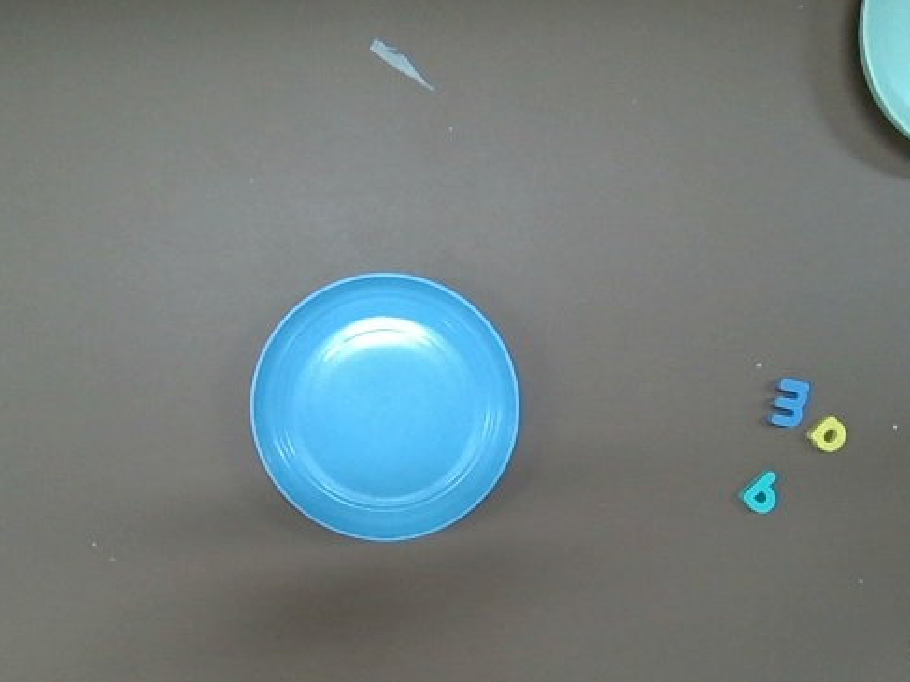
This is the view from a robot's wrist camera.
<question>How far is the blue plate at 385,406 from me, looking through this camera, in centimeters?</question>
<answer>In this image, the depth of the blue plate at 385,406 is roughly 55.1cm.</answer>
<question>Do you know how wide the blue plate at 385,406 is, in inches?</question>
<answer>The blue plate at 385,406 is approximately 7.8in in width.</answer>
